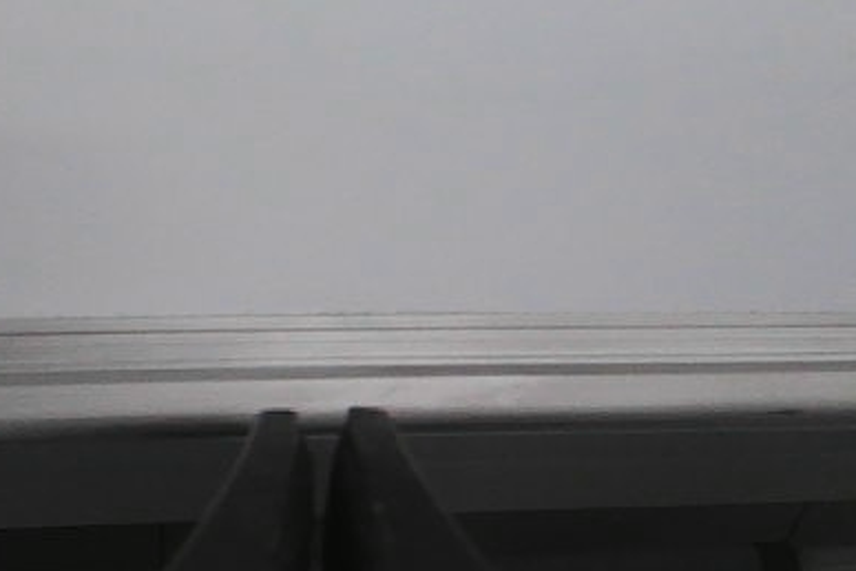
(1) Work out how far the gripper fingertips are from the rail @ x=328, y=353. Answer in a sentence.
Solution: The distance from the fingertips to the rail @ x=328, y=353 is 2.7 in.
